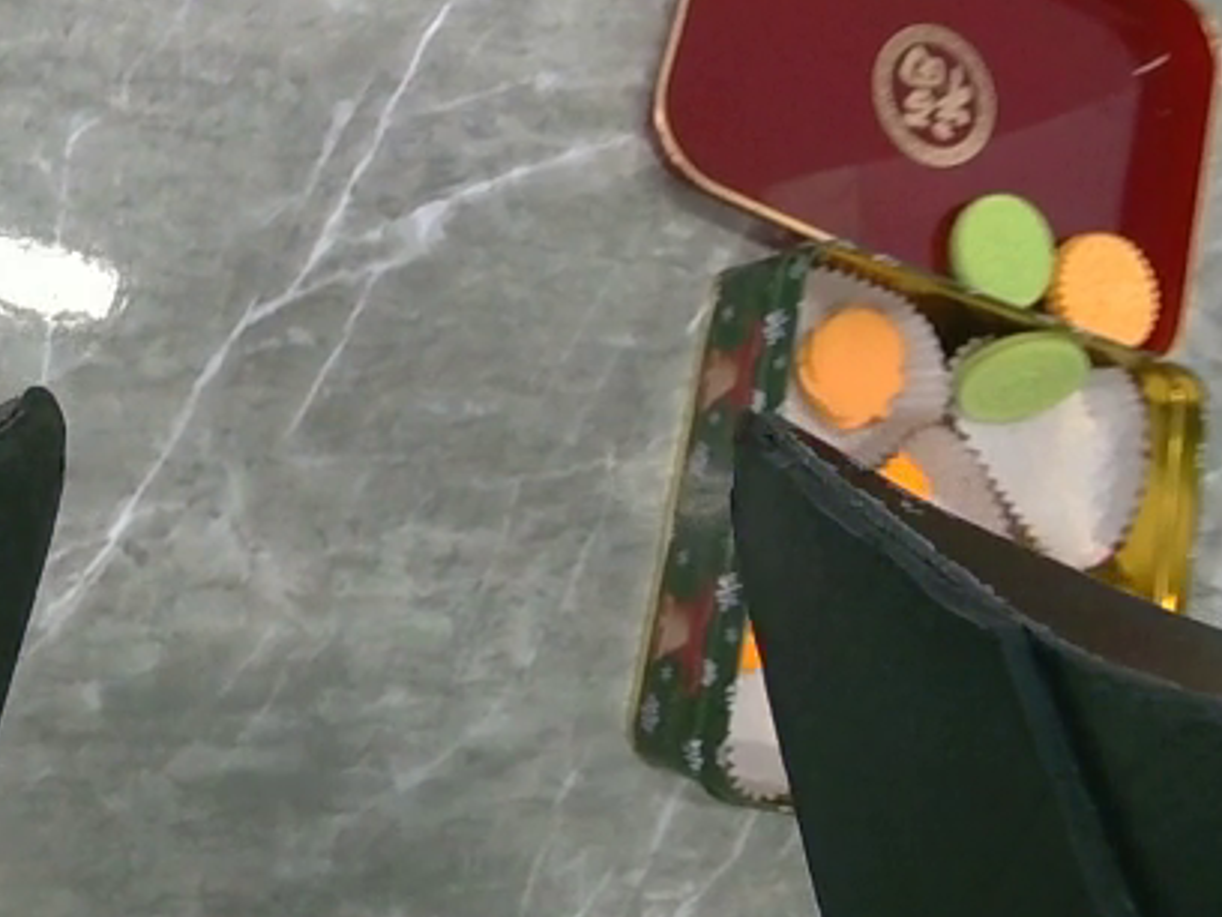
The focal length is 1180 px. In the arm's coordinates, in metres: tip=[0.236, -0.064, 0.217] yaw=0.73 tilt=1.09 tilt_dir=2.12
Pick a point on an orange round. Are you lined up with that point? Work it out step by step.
Orange round: at (1106, 292)
Spot straight below the gripper: (179, 469)
Offset right in the picture ≈ 0.343 m
Offset up in the picture ≈ 0.074 m
Picture right, in the arm's axes = (cos(yaw), sin(yaw)) = (cos(0.73), sin(0.73)) = (0.745, 0.667)
Picture up, in the arm's axes = (-sin(yaw), cos(yaw)) = (-0.667, 0.745)
Move = offset right × picture right + offset up × picture up = 0.343 × (0.745, 0.667) + 0.074 × (-0.667, 0.745) = (0.206, 0.284) m
Target = tip + move = (0.236, -0.064) + (0.206, 0.284) = (0.442, 0.220) m
Distance to move = √(0.206² + 0.284²) = 0.351 m
Lined up (within 0.02 m)? 0.351 ≥ 0.02, so no
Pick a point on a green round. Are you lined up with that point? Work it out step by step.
Green round: at (998, 238)
Spot straight below the gripper: (179, 469)
Offset right in the picture ≈ 0.294 m
Offset up in the picture ≈ 0.091 m
Picture right, in the arm's axes = (cos(yaw), sin(yaw)) = (cos(0.73), sin(0.73)) = (0.745, 0.667)
Picture up, in the arm's axes = (-sin(yaw), cos(yaw)) = (-0.667, 0.745)
Move = offset right × picture right + offset up × picture up = 0.294 × (0.745, 0.667) + 0.091 × (-0.667, 0.745) = (0.158, 0.264) m
Target = tip + move = (0.236, -0.064) + (0.158, 0.264) = (0.394, 0.200) m
Distance to move = √(0.158² + 0.264²) = 0.308 m
Lined up (within 0.02 m)? 0.308 ≥ 0.02, so no
